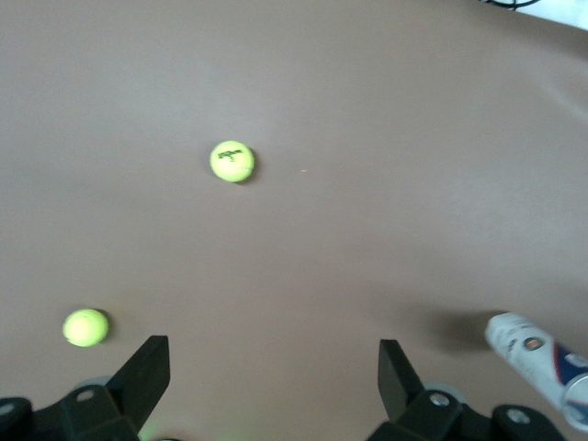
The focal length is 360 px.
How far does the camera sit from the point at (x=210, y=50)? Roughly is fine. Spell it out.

Sixty-two centimetres.

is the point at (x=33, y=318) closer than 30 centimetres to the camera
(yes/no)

No.

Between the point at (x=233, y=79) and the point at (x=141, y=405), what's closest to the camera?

The point at (x=141, y=405).

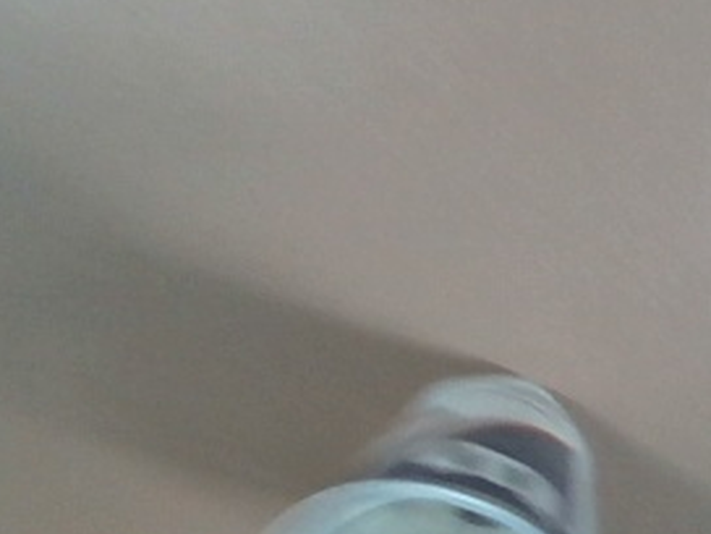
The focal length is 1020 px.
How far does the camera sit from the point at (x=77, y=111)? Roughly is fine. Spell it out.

Forty-three centimetres.

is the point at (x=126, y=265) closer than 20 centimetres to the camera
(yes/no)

No.

